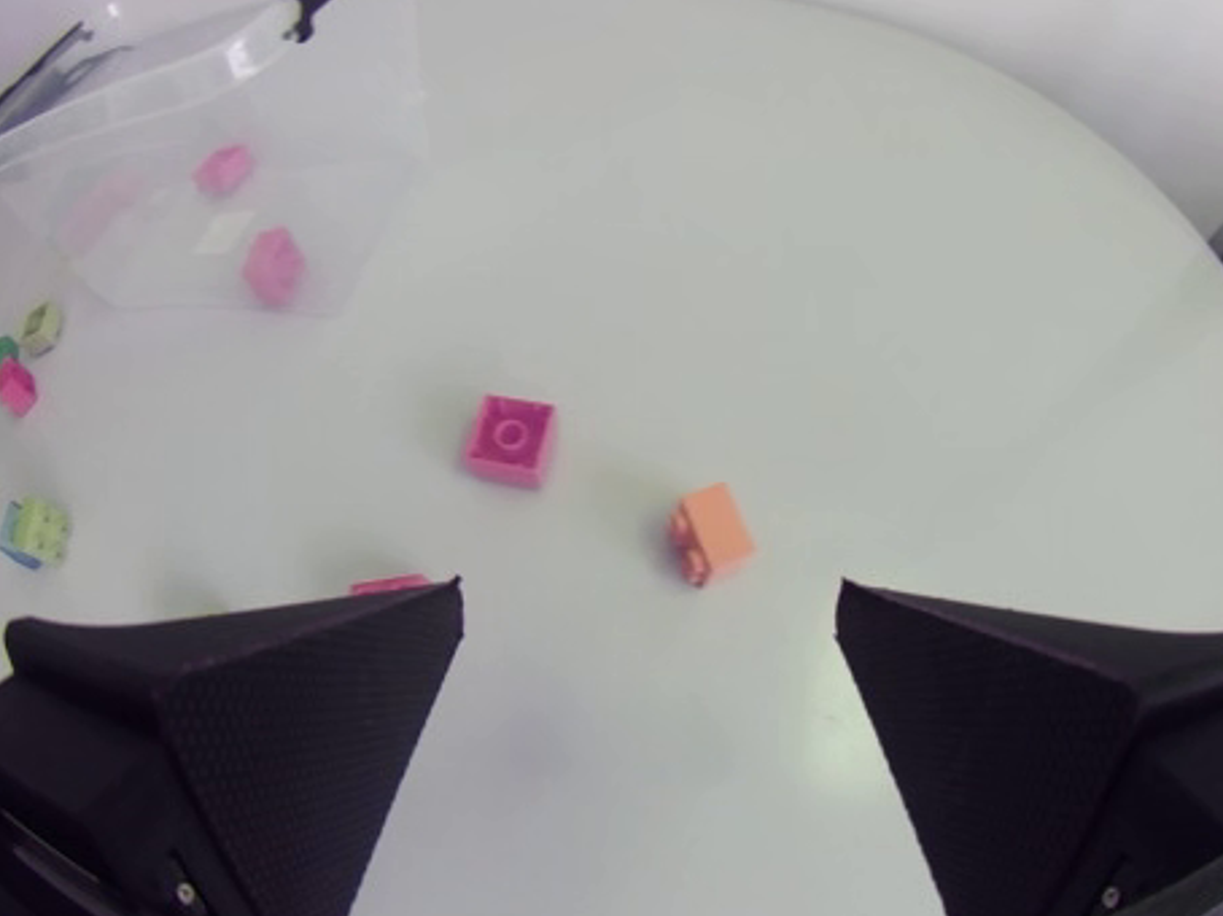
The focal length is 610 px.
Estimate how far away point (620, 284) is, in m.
0.314
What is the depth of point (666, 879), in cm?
19.4
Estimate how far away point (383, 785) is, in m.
0.073
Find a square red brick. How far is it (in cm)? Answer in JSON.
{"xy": [513, 435], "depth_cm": 25.5}
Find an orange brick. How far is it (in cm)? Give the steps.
Location: (709, 534)
Edge pixels: (686, 494), (725, 573)
Size in pixels = √((725 - 686)² + (573 - 494)²) = 88 px
Physical size ≈ 3.3 cm
Depth = focal length × physical size / size in pixels = 610 × 3.3 / 88 = 22.9 cm
